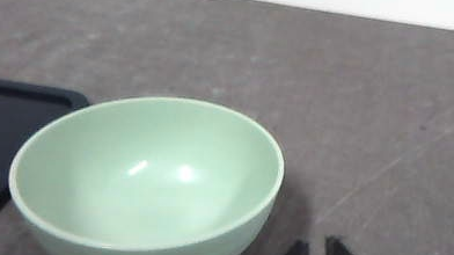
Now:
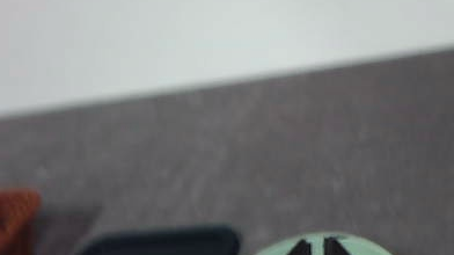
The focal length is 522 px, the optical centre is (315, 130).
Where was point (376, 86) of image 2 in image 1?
[280, 25]
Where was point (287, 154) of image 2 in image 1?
[169, 54]
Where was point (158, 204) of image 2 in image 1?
[0, 59]
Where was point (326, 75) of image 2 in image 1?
[229, 3]
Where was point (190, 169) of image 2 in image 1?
[51, 39]
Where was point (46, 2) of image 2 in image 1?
out of view
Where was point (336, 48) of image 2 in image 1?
out of view
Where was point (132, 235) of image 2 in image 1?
out of view
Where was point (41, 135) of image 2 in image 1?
out of view
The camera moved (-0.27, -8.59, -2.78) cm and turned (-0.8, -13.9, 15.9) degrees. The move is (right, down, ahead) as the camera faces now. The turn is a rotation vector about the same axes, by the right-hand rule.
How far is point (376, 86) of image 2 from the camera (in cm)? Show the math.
Match in image 1: (280, 25)
Lens distortion: small
Without the rotation = (280, 25) rotated by (0.8, 13.9, -15.9) degrees = (377, 13)
Parallax in y = 13 - 86 = -73 px
Pixels from centre = 13 - 130 = -117 px
Depth = (focal length * move down - pixels from centre * move ahead) / parallax = (522 * (-8.59) - (-117) * (-2.78)) / (-73) = (-4483.98 - 325.26) / (-73) = -4809.24 / (-73) = 65.9 cm
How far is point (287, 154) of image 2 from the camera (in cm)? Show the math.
Match in image 1: (169, 54)
Lens distortion: small
Without the rotation = (169, 54) rotated by (0.8, 13.9, -15.9) degrees = (282, 74)
Parallax in y = 74 - 154 = -80 px
Pixels from centre = 74 - 130 = -56 px
Depth = (focal length * move down - pixels from centre * move ahead) / parallax = (522 * (-8.59) - (-56) * (-2.78)) / (-80) = (-4483.98 - 155.68) / (-80) = -4639.66 / (-80) = 58.0 cm
